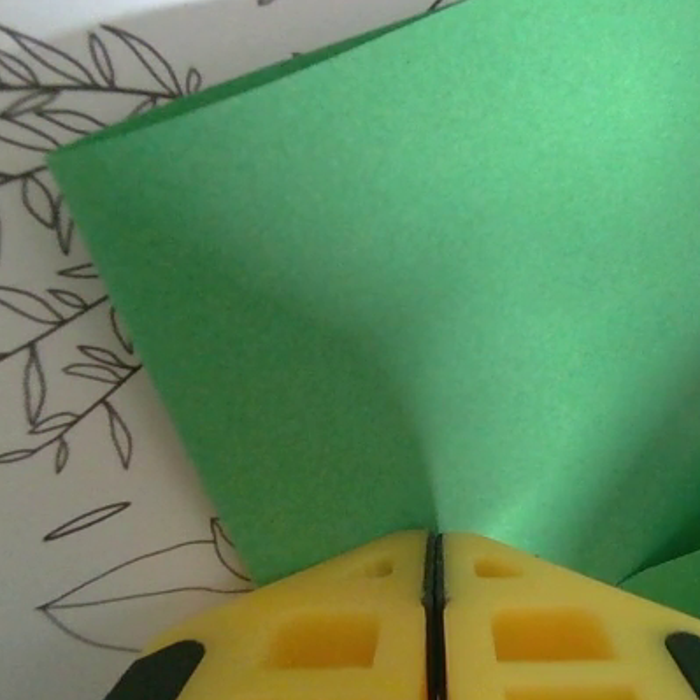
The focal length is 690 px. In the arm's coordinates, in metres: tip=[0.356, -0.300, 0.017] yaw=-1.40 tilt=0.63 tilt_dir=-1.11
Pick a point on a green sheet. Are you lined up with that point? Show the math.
Green sheet: at (423, 267)
Where the gripper would land if lowered vertically: (428, 559)
Offset right in the image: about -0.002 m
Offset up in the image: about 0.042 m
Image right, in the arm's axes = (cos(yaw), sin(yaw)) = (cos(-1.40), sin(-1.40)) = (0.170, -0.985)
Image up, in the arm's axes = (-sin(yaw), cos(yaw)) = (0.985, 0.170)
Move = offset right * image right + offset up * image up = -0.002 * (0.170, -0.985) + 0.042 * (0.985, 0.170) = (0.041, 0.009) m
Goal = tip + move = (0.356, -0.300) + (0.041, 0.009) = (0.397, -0.291) m
Distance to move = sqrt(0.041^2 + 0.009^2) = 0.042 m
Lined up (within 0.02 m)? 0.042 >= 0.02, so no
